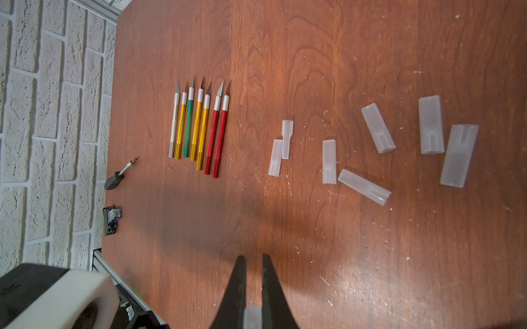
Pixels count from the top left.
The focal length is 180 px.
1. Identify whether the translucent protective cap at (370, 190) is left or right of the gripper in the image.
right
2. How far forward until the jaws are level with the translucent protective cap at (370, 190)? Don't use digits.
seven centimetres
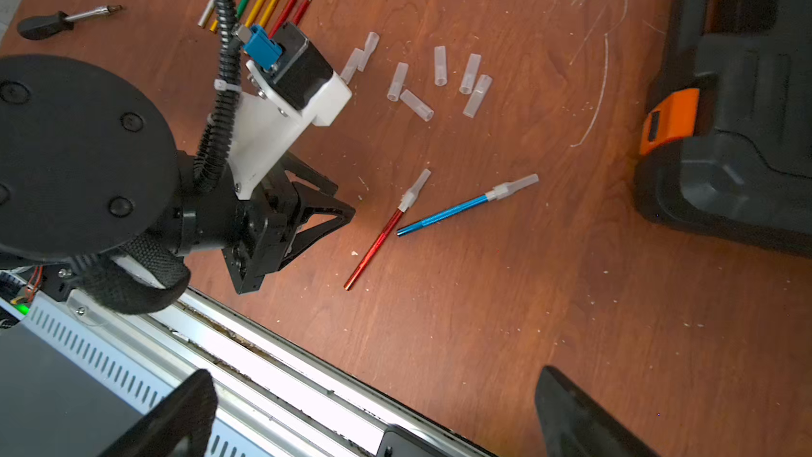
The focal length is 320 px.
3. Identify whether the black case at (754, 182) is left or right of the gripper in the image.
right
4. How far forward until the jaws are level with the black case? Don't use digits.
thirteen centimetres
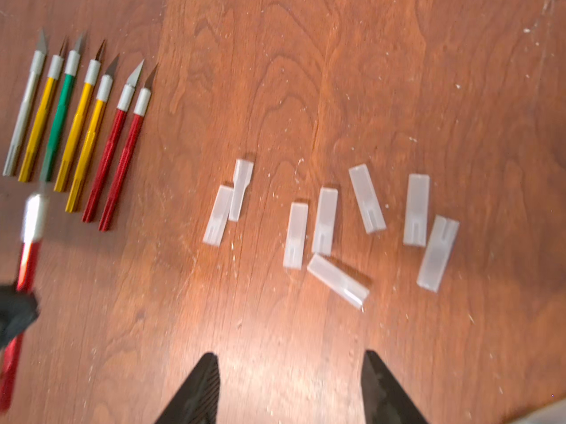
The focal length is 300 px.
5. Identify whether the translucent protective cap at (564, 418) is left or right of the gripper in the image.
right
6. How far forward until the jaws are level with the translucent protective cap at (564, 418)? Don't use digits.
three centimetres
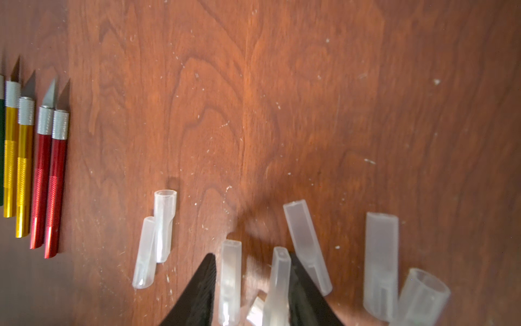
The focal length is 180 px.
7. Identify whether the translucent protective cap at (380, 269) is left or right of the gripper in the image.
right
